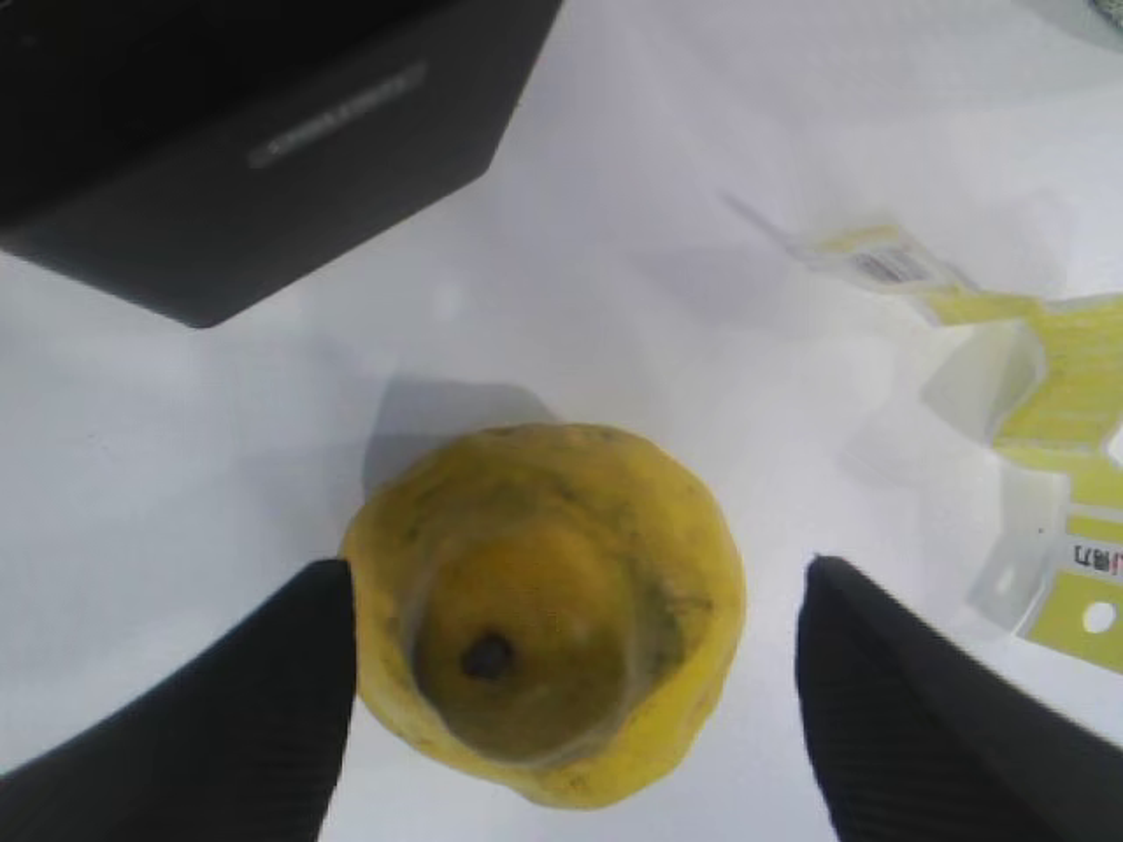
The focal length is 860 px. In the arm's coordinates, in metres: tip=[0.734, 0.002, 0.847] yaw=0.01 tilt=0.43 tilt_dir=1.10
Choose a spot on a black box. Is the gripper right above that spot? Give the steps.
Black box: pixel (265, 142)
Where the gripper would land: (578, 618)
Error right in the image ≈ -0.040 m
Error up in the image ≈ 0.058 m
Image right, in the arm's axes = (cos(yaw), sin(yaw)) = (cos(0.01), sin(0.01)) = (1.000, 0.010)
Image up, in the arm's axes = (-sin(yaw), cos(yaw)) = (-0.010, 1.000)
Move = error right × image right + error up × image up = -0.040 × (1.000, 0.010) + 0.058 × (-0.010, 1.000) = (-0.041, 0.058) m
Target = tip + move = (0.734, 0.002) + (-0.041, 0.058) = (0.693, 0.060) m
Distance to move = √((-0.041)² + 0.058²) = 0.071 m
Lined up (within 0.02 m)? 0.071 ≥ 0.02, so no
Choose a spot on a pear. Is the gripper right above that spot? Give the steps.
Pear: pixel (553, 614)
Where the gripper would land: (578, 618)
Error right in the image ≈ -0.006 m
Error up in the image ≈ 0.003 m
Image right, in the arm's axes = (cos(yaw), sin(yaw)) = (cos(0.01), sin(0.01)) = (1.000, 0.010)
Image up, in the arm's axes = (-sin(yaw), cos(yaw)) = (-0.010, 1.000)
Move = error right × image right + error up × image up = -0.006 × (1.000, 0.010) + 0.003 × (-0.010, 1.000) = (-0.006, 0.003) m
Target = tip + move = (0.734, 0.002) + (-0.006, 0.003) = (0.728, 0.005) m
Distance to move = √((-0.006)² + 0.003²) = 0.007 m
Lined up (within 0.02 m)? 0.007 < 0.02, so yes
